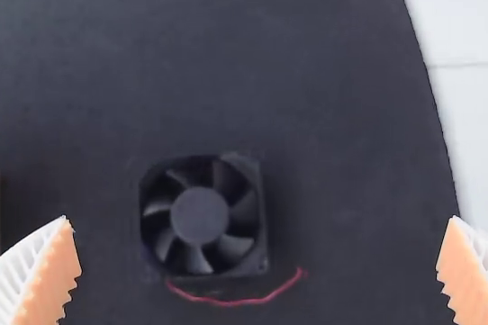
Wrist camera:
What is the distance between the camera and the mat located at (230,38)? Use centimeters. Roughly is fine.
about 44 centimeters

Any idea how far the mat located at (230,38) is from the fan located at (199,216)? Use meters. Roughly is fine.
about 0.17 meters

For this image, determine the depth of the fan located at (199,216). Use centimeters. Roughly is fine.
about 36 centimeters

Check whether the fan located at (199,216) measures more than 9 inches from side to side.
nope

